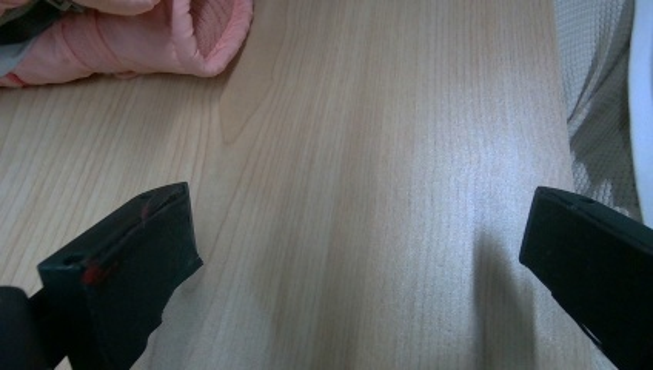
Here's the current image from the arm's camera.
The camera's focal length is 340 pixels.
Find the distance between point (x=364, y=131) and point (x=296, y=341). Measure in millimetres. Estimated: 79 mm.
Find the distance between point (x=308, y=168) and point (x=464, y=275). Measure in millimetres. Estimated: 65 mm.
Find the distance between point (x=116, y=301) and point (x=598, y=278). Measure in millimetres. Estimated: 93 mm.
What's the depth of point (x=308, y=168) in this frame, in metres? It's about 0.128 m away.
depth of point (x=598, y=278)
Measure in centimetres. Roughly 6.6 cm.
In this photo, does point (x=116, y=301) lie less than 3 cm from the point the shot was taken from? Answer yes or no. no
